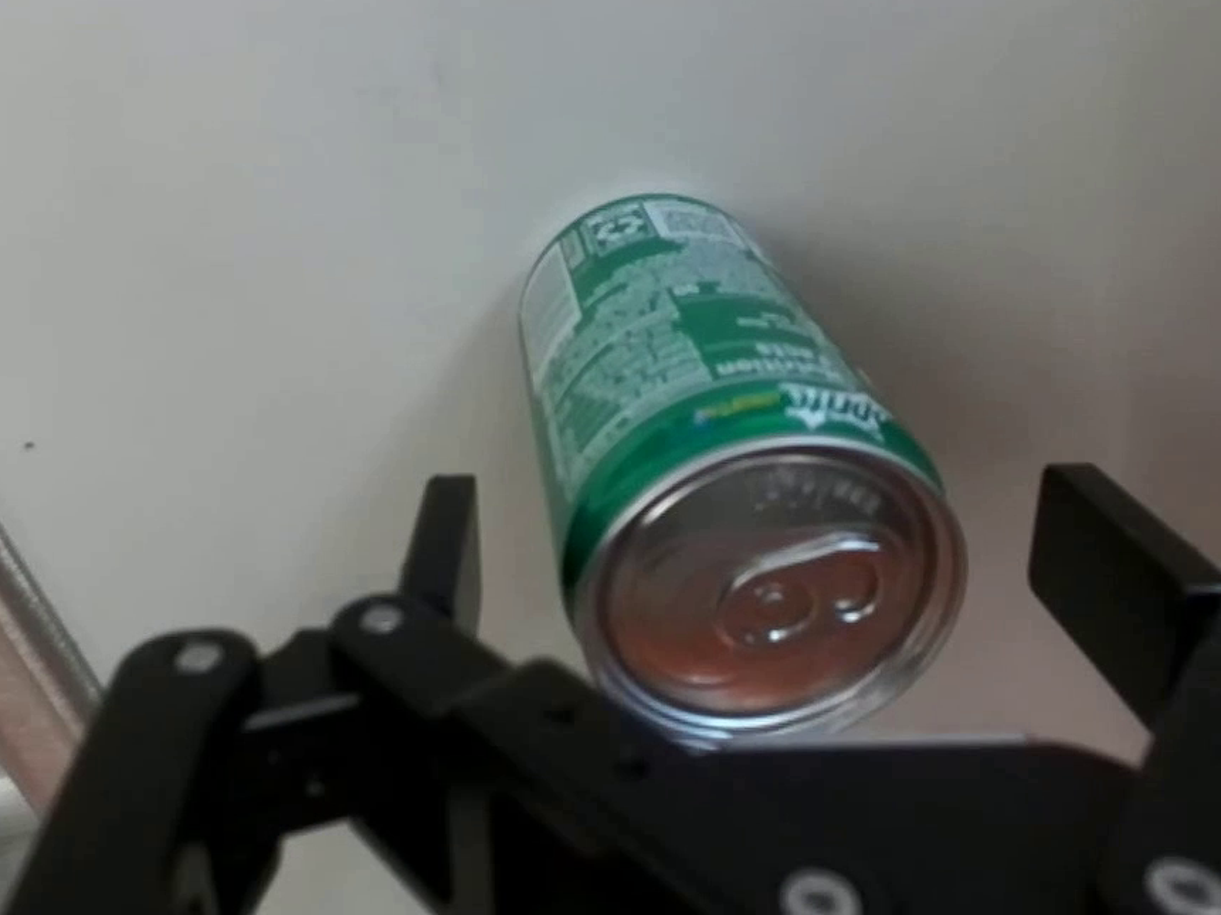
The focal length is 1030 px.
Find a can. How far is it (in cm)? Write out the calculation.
Pixel: (756, 534)
Endpoints: (547, 496), (907, 431)
Size in pixels = √((907 − 547)² + (496 − 431)²) = 366 px
Real size ≈ 5.3 cm
Depth = focal length × real size ÷ size in pixels = 1030 × 5.3 ÷ 366 = 14.9 cm
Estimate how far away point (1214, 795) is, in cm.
7.7
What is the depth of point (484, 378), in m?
0.237
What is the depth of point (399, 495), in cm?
24.9
